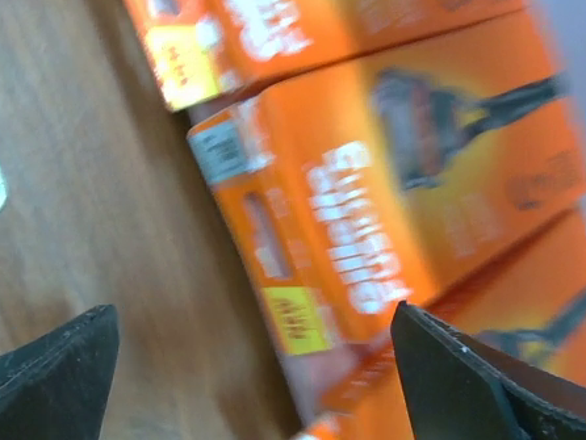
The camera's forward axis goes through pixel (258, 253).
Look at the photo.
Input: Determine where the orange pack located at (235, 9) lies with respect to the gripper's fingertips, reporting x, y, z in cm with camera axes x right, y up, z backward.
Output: (-0.7, 10.5, -3.4)
